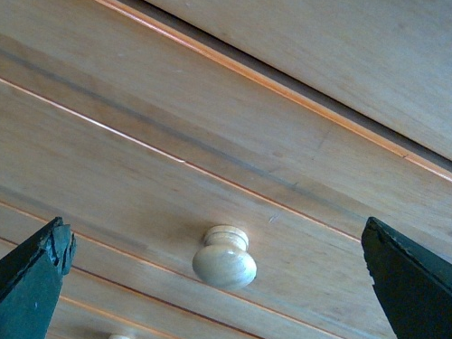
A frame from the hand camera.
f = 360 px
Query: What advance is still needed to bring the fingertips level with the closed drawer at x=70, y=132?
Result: 1.6 in forward.
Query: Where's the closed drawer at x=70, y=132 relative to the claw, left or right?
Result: My answer: left.
